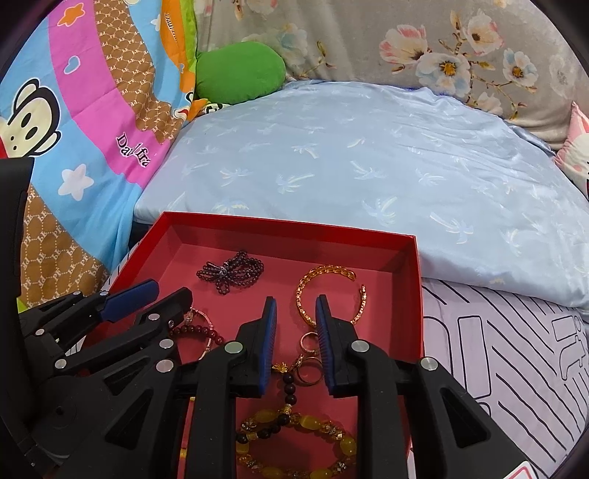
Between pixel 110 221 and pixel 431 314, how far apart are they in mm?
412

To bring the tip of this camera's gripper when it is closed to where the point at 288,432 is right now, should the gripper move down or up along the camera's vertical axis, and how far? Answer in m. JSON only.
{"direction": "down", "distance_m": 0.088}

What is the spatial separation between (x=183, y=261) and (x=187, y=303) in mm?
101

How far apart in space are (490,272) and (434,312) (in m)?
0.067

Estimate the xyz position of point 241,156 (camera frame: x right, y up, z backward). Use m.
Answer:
(-0.080, 0.134, -0.312)

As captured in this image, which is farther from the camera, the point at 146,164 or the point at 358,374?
the point at 146,164

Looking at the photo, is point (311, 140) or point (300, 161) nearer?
point (300, 161)

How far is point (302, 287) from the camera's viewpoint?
0.193m

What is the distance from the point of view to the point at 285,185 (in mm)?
249

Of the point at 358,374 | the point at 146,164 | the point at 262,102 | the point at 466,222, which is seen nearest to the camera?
the point at 358,374

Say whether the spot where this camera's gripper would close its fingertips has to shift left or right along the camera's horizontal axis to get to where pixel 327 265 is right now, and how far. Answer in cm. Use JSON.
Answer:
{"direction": "right", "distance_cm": 2.8}

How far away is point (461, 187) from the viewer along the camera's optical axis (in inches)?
9.01

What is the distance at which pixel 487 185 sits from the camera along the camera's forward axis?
233 mm

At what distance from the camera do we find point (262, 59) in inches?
24.23

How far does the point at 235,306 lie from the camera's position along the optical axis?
0.626 feet

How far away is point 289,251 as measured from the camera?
0.679 ft

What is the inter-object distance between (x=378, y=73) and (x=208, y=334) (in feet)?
3.048

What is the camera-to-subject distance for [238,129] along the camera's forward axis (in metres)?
0.410

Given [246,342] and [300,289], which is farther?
[300,289]

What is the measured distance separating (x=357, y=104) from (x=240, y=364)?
0.624 metres

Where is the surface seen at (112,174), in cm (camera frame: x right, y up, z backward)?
(-31.7, 12.6, -28.4)

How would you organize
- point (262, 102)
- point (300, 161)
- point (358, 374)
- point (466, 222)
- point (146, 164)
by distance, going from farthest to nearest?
point (262, 102), point (146, 164), point (300, 161), point (466, 222), point (358, 374)

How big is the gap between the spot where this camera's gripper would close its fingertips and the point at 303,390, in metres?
0.065

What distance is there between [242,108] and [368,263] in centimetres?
60.2

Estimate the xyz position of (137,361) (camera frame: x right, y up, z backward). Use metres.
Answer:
(-0.061, -0.044, -0.064)

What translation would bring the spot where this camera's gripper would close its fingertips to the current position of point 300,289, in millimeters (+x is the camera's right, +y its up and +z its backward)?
(3, 1, -62)

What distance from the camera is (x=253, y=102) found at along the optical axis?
1.990 ft
